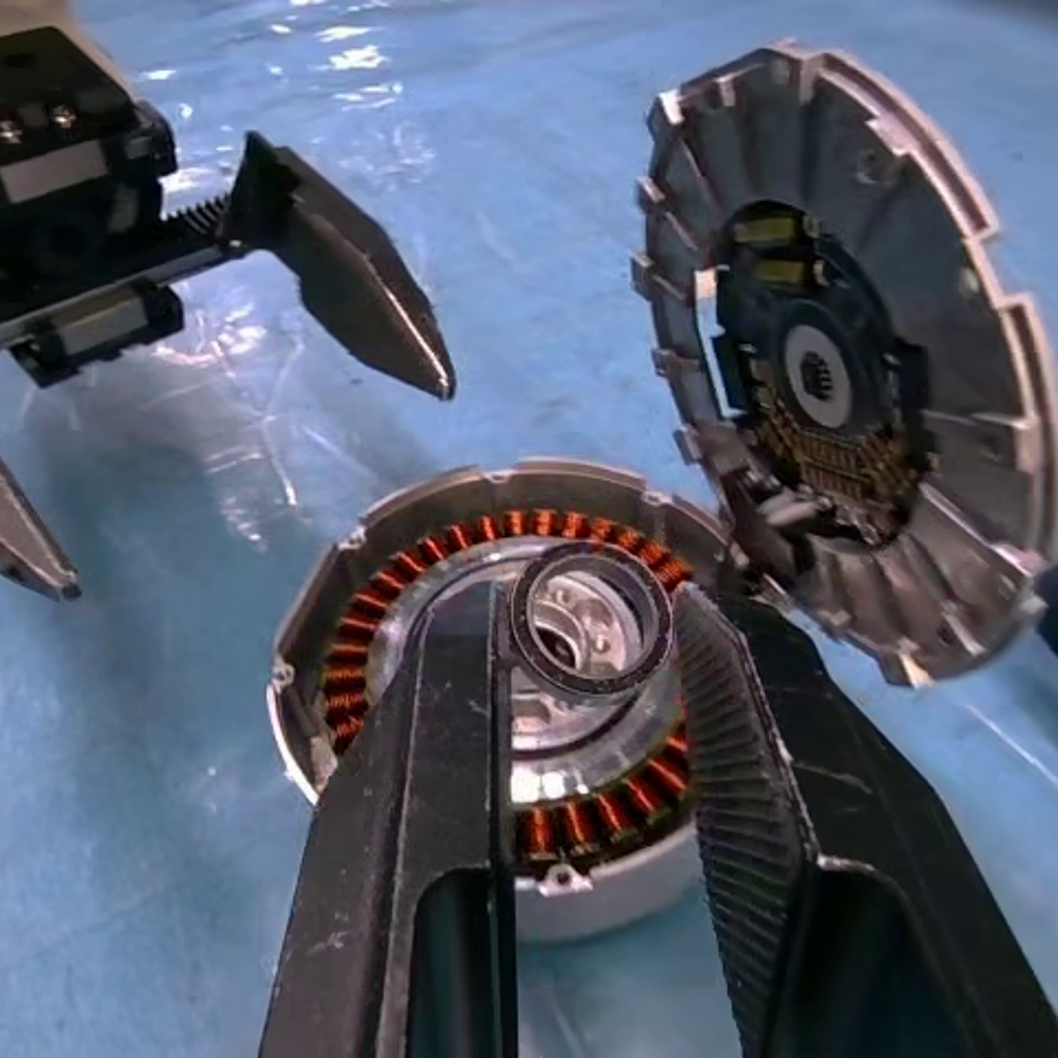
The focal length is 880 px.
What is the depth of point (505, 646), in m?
0.085
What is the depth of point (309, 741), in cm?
15.6
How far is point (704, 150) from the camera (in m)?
0.122
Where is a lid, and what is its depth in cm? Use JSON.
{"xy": [865, 391], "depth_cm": 11.3}
